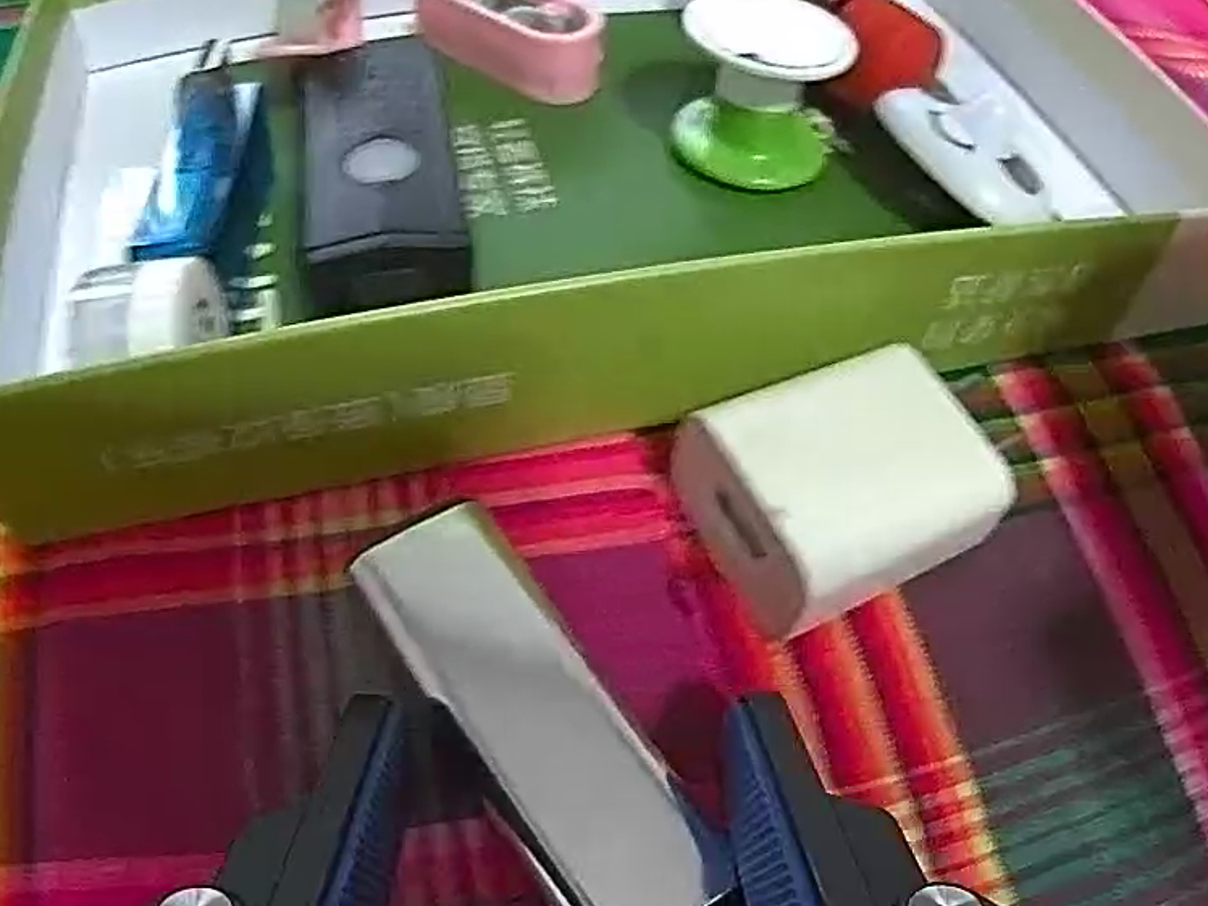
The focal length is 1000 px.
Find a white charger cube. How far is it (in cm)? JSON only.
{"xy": [842, 483], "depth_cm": 13.0}
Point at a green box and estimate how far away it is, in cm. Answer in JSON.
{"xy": [564, 383], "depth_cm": 14.1}
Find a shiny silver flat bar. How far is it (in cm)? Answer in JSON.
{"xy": [546, 756], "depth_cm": 11.9}
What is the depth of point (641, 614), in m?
0.139
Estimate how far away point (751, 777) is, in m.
0.103
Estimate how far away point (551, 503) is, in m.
0.149
